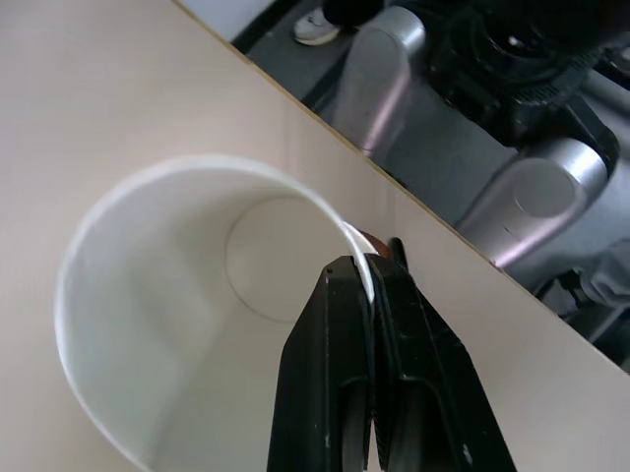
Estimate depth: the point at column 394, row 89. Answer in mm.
499
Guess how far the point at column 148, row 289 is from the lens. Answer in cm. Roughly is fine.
11
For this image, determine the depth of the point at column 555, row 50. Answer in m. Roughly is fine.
0.36
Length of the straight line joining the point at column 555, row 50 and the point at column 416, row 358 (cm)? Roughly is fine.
42
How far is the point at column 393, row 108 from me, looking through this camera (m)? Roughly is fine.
0.53
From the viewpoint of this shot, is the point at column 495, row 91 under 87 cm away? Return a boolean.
true
